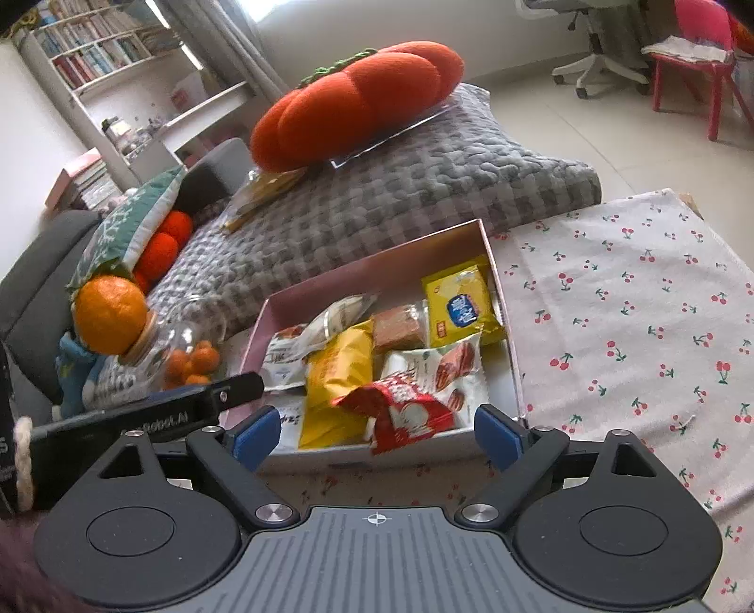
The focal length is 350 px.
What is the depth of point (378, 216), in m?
0.37
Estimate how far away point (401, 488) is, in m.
0.22
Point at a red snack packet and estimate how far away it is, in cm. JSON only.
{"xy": [406, 413], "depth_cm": 19.0}
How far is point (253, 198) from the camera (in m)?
0.53
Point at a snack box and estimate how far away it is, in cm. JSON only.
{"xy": [391, 273], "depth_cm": 34.4}
